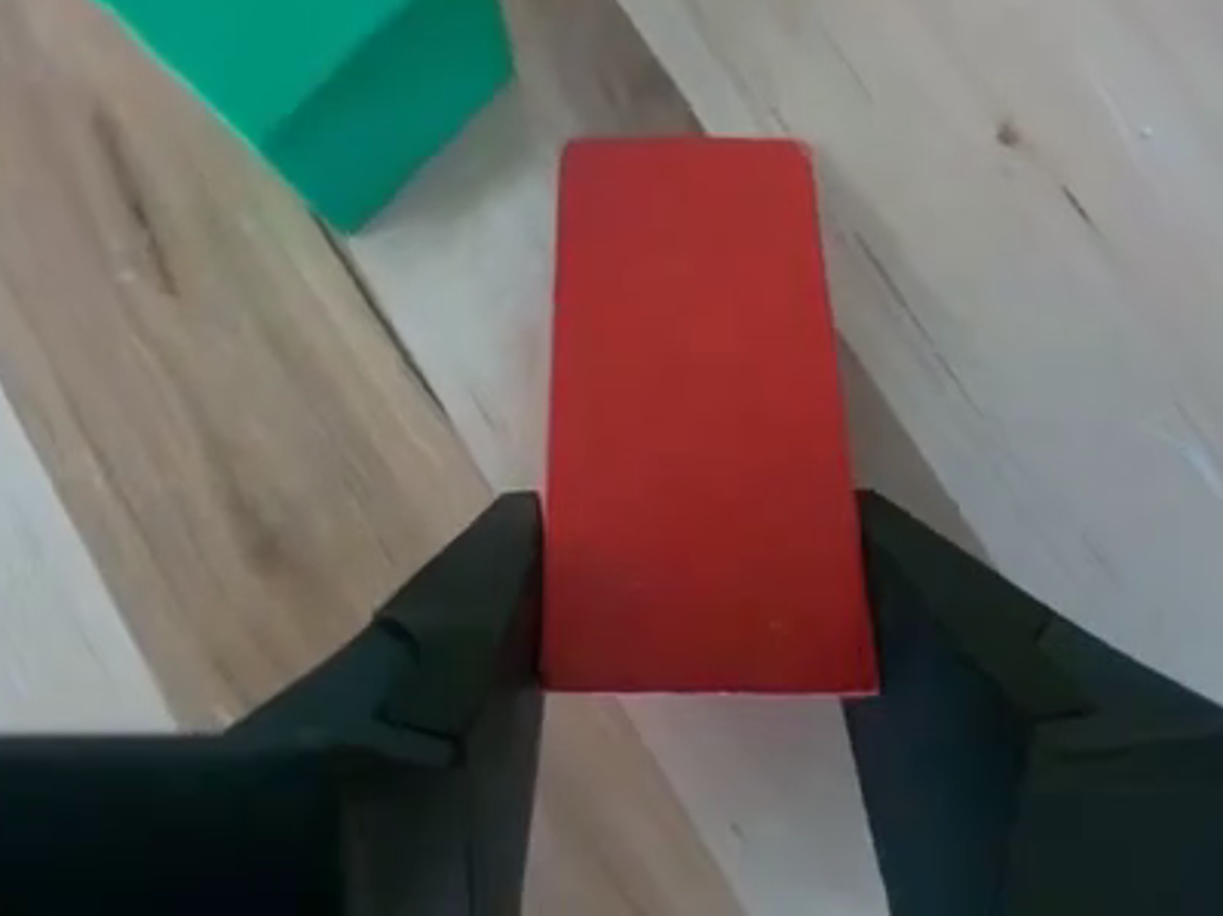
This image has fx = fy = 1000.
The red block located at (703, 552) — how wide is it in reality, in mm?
28 millimeters
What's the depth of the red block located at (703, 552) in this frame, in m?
0.092 meters
